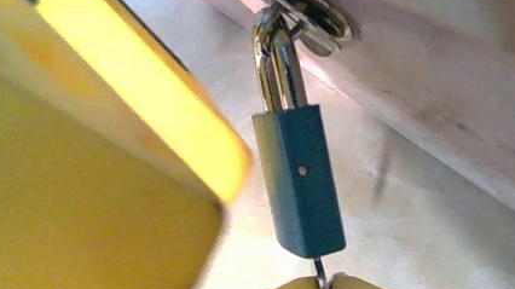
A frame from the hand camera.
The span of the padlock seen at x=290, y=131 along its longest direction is 1.7 inches.
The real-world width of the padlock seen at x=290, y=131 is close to 0.5 inches.
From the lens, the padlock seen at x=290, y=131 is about 3.3 inches away.
